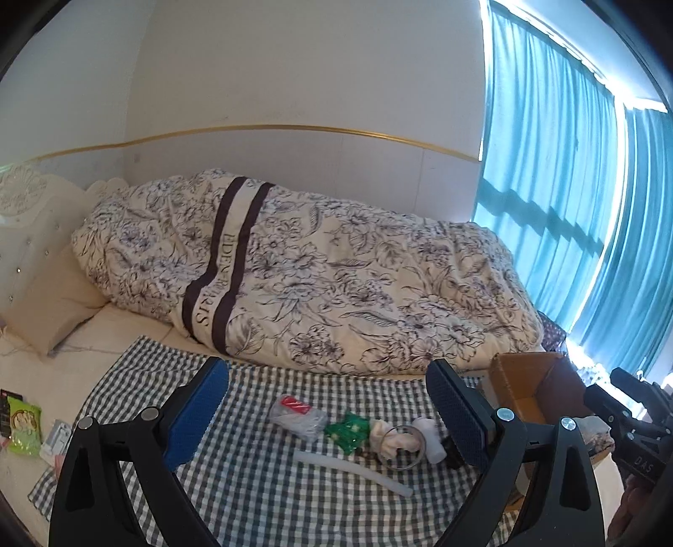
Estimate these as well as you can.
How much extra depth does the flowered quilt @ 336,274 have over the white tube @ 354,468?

Approx. 38.5 cm

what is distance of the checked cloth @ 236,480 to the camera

Approx. 31.4 cm

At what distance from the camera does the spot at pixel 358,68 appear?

Approx. 90.5 cm

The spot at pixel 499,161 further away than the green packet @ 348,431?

Yes

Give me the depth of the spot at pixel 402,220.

Approx. 83.0 cm

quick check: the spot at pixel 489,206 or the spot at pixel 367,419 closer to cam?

The spot at pixel 367,419

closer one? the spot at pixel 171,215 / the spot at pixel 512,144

The spot at pixel 171,215

